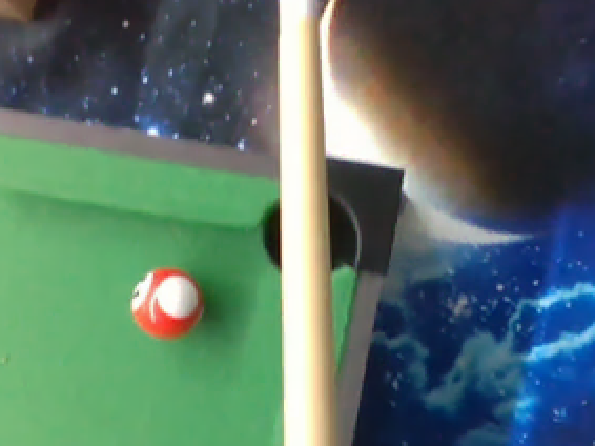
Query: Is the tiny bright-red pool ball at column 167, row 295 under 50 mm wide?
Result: Yep
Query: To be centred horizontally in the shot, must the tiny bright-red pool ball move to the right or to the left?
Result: right
